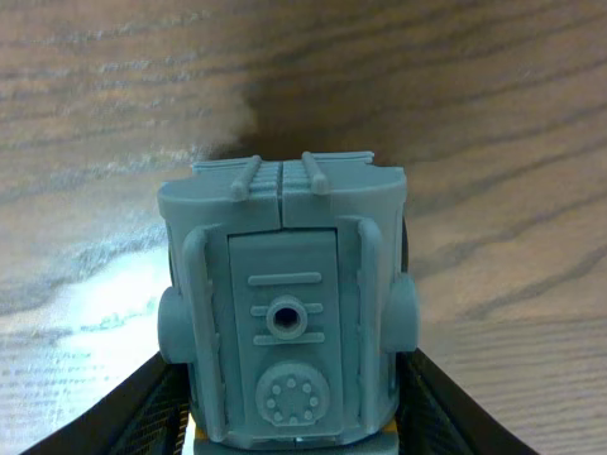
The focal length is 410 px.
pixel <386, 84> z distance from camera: 5 inches
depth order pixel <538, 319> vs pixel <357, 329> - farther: Pixel <538, 319>
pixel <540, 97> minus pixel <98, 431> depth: 3 inches
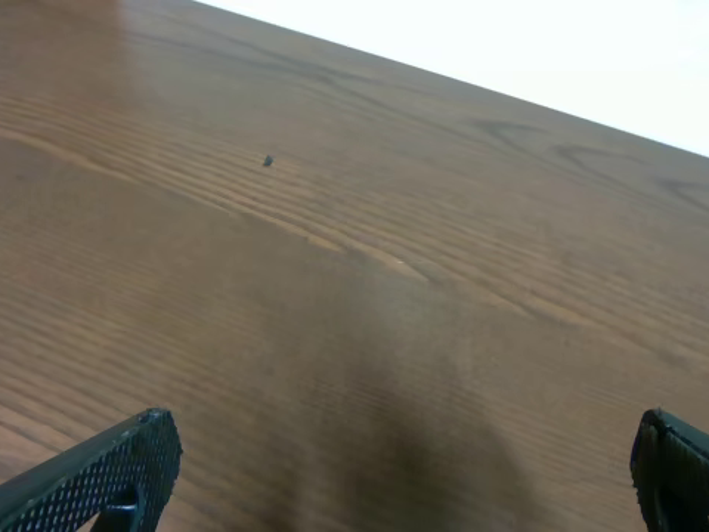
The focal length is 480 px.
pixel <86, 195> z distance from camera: 14 inches
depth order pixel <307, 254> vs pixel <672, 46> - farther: Pixel <672, 46>
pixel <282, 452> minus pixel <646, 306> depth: -4 inches
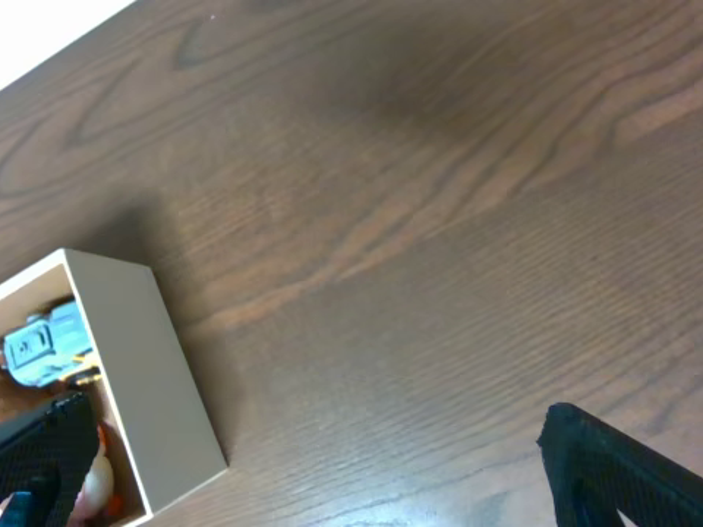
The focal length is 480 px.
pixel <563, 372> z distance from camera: 13 inches
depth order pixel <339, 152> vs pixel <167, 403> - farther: Pixel <339, 152>
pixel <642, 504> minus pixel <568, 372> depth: -10 inches
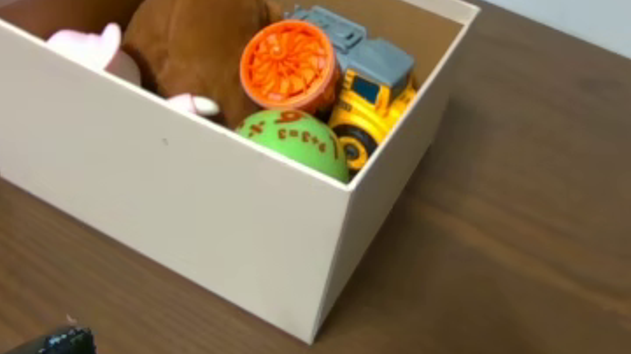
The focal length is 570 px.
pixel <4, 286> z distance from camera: 10 inches
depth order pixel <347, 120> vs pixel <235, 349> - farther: Pixel <347, 120>
